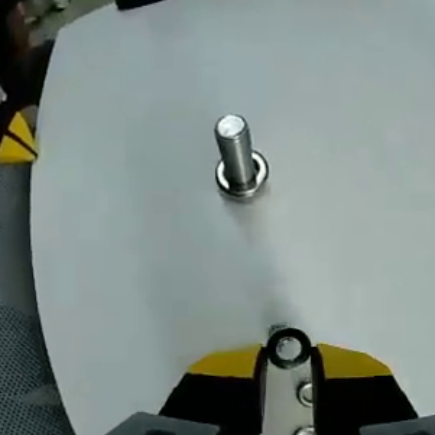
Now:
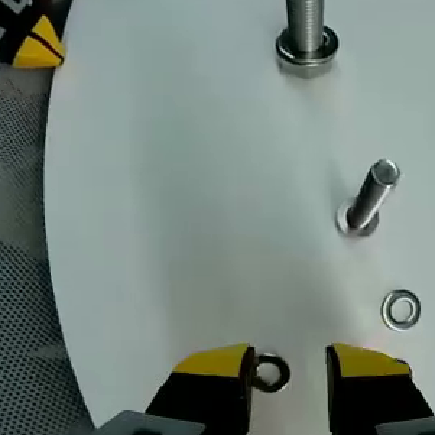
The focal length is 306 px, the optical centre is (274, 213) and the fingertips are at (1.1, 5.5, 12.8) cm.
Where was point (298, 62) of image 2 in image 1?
[233, 193]
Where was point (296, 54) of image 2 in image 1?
[232, 185]
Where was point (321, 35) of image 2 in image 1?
[253, 169]
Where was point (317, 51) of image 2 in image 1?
[250, 181]
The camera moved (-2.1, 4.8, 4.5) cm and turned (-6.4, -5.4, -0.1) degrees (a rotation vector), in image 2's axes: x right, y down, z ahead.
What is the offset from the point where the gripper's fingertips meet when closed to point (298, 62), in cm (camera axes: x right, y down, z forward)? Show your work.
Match in image 1: (233, 193)
Lens distortion: too large to triangulate
Depth ≈ 15.7 cm
Right of the camera ≈ 1.3 cm
Down from the camera ≈ -8.5 cm
From the fingertips = (right, down, depth) - fingertips = (1.3, -8.5, 15.7) - (1.1, 5.5, 12.8) = (0.2, -14.0, 2.9) cm
Between the fingers? no
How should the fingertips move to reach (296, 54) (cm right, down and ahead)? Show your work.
Match in image 1: (232, 185)
Lens distortion: too large to triangulate
Depth ≈ 15.6 cm
Right of the camera ≈ 1.2 cm
Down from the camera ≈ -9.0 cm
From the fingertips = (right, down, depth) - fingertips = (1.2, -9.0, 15.6) - (1.1, 5.5, 12.8) = (0.1, -14.5, 2.8) cm
Between the fingers? no
